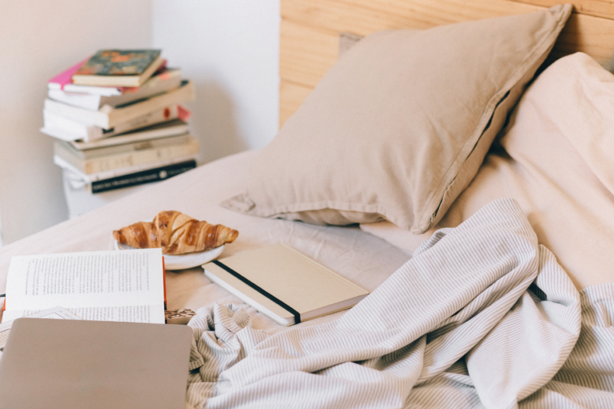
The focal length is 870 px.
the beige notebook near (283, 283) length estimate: 19 centimeters
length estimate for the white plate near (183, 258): 13 centimeters
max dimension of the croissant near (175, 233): 16 centimeters
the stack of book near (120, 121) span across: 24 centimeters
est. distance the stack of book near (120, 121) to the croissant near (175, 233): 47 centimeters
